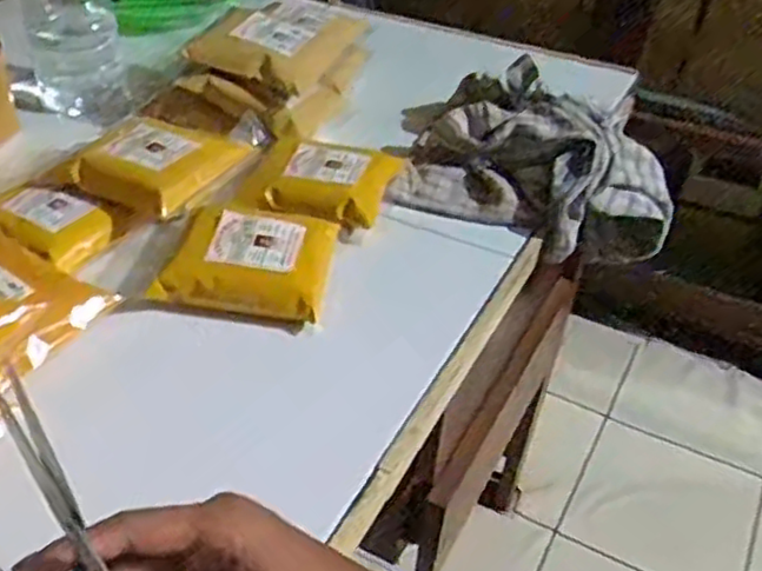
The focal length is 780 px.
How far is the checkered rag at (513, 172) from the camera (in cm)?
70.4
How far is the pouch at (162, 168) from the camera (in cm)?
63.0
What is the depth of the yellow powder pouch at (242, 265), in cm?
58.3
